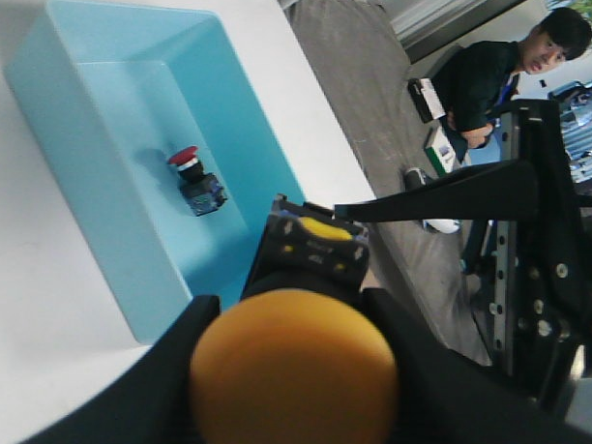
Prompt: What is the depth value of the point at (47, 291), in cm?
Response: 42.0 cm

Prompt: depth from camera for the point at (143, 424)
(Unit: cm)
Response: 6.7 cm

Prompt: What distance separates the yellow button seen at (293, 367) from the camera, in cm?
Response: 8.1 cm

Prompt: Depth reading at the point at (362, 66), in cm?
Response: 119.8 cm

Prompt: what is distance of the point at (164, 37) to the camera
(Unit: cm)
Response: 54.3 cm

